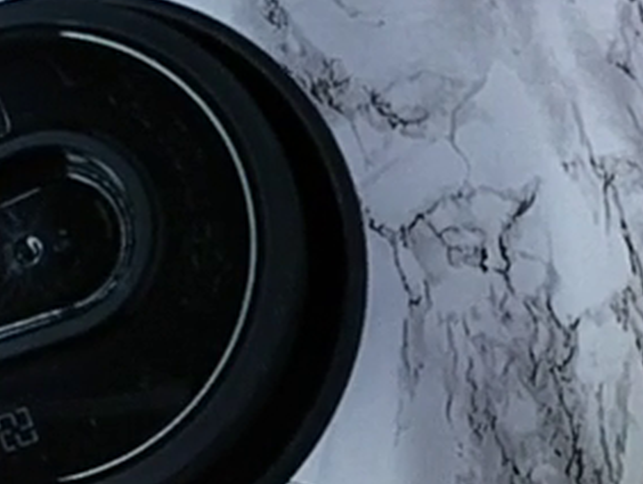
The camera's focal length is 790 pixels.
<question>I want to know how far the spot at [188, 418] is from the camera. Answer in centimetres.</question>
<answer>9.4 centimetres.</answer>
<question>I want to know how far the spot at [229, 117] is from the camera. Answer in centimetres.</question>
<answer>10.3 centimetres.</answer>
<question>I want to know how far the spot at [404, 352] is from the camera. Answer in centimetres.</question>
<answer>22.0 centimetres.</answer>
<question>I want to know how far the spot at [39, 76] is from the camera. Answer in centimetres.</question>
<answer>10.6 centimetres.</answer>
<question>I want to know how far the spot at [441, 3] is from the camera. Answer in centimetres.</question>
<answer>25.2 centimetres.</answer>
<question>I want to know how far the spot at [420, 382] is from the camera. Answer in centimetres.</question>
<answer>21.8 centimetres.</answer>
